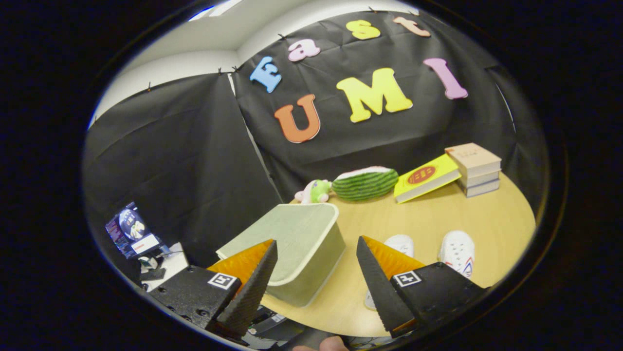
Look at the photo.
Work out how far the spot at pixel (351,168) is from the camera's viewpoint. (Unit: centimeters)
Depth: 88.8 centimeters.

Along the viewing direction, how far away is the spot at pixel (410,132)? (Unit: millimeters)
The depth is 667 millimeters.

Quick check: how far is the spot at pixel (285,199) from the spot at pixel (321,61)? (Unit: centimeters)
It's about 114.4 centimeters.

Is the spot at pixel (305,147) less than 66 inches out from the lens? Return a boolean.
true

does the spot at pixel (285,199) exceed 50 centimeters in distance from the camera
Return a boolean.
true

